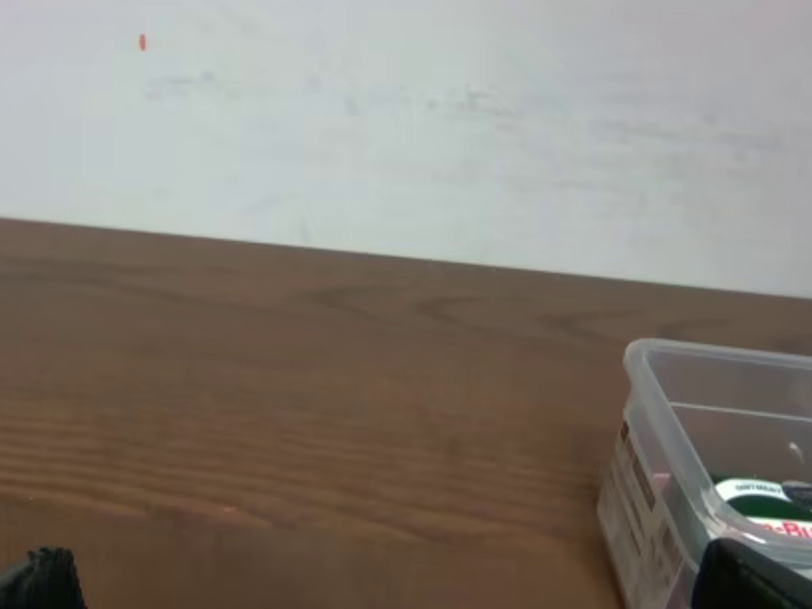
Tell me how much farther the gripper must advance to line up with the container at x=737, y=412.
The container at x=737, y=412: 209 millimetres.
Gripper needs to go left or right to reach the container at x=737, y=412?
Confirmed: right.
